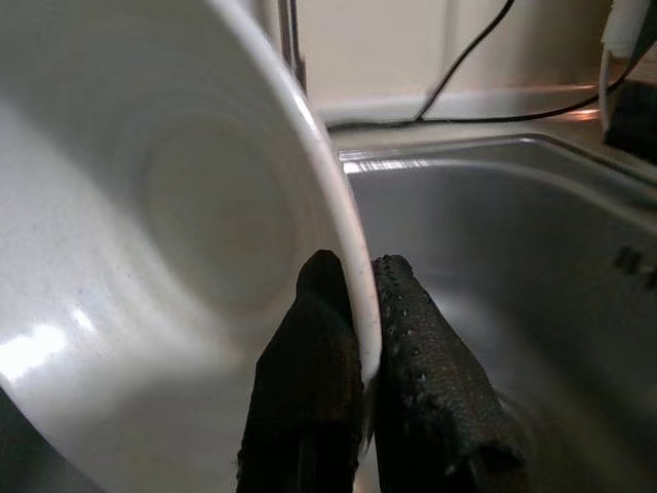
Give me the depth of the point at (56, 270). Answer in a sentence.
The point at (56, 270) lies at roughly 14.8 cm from the camera.

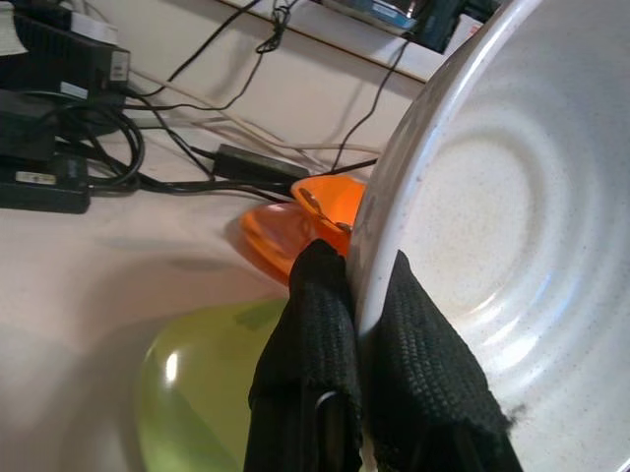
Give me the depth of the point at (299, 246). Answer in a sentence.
The point at (299, 246) lies at roughly 40.0 cm from the camera.

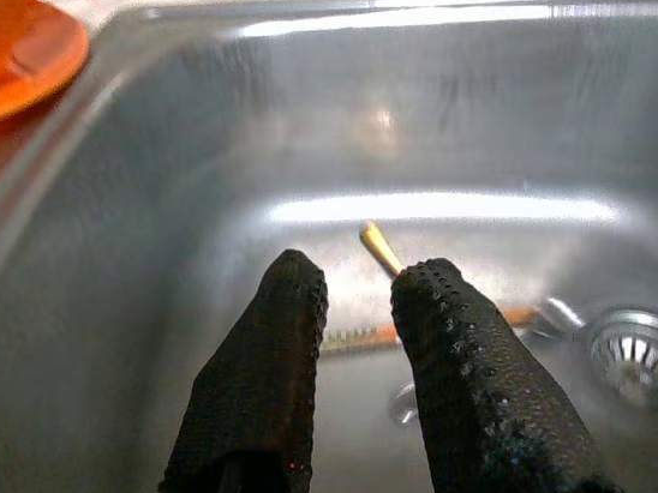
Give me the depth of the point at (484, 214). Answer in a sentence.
The point at (484, 214) lies at roughly 43.1 cm from the camera.

